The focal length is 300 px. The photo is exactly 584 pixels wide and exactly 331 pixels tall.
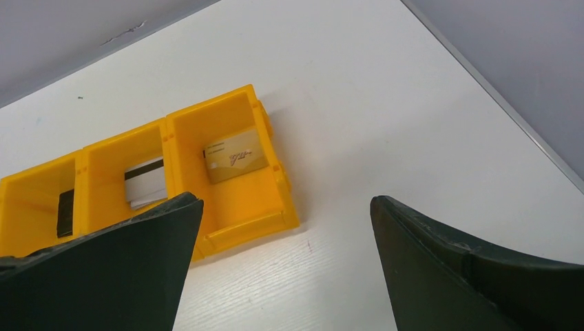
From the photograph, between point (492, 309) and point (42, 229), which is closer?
point (492, 309)

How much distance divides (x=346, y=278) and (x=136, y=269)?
0.960 feet

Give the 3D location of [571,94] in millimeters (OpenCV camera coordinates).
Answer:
(311, -77, 324)

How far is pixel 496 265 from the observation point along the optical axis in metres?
0.061

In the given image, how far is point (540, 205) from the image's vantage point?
1.081 ft

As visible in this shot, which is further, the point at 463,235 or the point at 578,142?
the point at 578,142

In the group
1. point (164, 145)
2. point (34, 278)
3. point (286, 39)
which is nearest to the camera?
point (34, 278)

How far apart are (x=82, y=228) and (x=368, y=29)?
1.580 ft

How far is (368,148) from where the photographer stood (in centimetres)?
39.5

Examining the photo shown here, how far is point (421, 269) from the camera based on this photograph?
0.093m

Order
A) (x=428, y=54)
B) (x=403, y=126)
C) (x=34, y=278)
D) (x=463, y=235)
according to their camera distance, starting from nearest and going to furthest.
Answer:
(x=34, y=278), (x=463, y=235), (x=403, y=126), (x=428, y=54)

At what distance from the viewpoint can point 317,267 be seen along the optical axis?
350 mm

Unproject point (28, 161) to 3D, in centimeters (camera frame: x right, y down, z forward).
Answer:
(-44.6, -0.6, 50.1)

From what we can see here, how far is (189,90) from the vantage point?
1.615 ft

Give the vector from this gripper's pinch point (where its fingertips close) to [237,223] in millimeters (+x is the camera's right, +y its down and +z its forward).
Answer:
(-57, 50, 193)

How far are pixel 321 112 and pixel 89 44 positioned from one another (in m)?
0.484

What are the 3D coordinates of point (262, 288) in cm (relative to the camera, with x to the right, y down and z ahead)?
(-3.2, 14.8, 35.3)

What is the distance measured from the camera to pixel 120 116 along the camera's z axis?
1.640 ft

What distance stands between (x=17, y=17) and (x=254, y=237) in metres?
0.541

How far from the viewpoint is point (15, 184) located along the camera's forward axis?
0.389m

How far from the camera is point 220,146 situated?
43.3 centimetres

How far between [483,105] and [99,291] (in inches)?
17.73

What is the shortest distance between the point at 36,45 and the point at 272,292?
1.979ft

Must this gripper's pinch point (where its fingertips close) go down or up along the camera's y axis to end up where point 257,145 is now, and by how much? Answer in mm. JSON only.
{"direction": "up", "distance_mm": 44}

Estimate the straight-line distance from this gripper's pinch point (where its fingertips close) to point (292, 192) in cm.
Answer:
24.3

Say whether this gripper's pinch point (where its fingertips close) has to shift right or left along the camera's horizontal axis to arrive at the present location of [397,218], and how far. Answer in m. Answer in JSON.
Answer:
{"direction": "right", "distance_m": 0.044}

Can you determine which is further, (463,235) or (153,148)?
(153,148)
